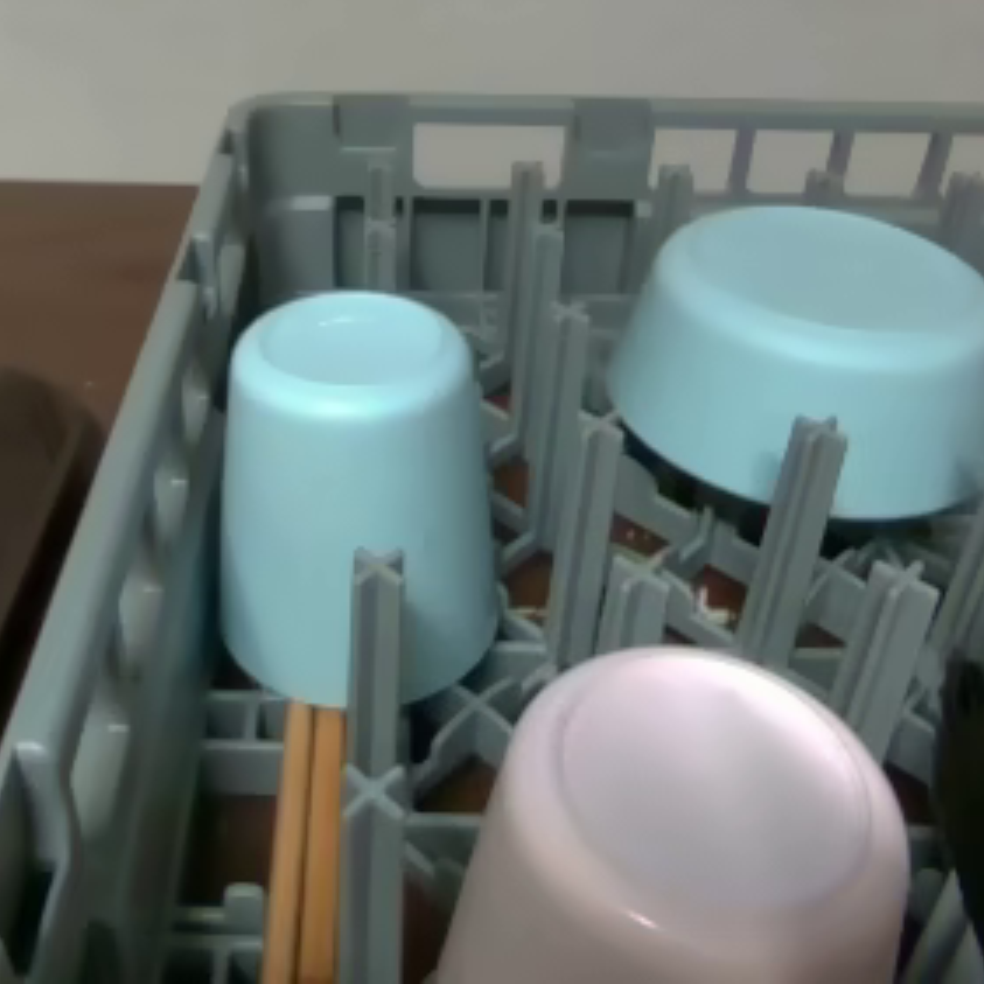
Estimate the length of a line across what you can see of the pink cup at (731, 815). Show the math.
Physical size ~ 5.9 cm
Endpoints: (484, 815), (901, 815)
Size in pixels = 901 - 484 = 417 px
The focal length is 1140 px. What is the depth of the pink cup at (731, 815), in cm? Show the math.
Distance = focal length * physical size / size in pixels = 1140 * 5.9 / 417 = 16.1 cm
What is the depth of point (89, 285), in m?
0.522
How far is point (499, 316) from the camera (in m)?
0.466
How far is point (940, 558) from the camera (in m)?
0.311
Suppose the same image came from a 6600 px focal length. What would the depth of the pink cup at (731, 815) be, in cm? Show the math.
Distance = focal length * physical size / size in pixels = 6600 * 5.9 / 417 = 93.4 cm
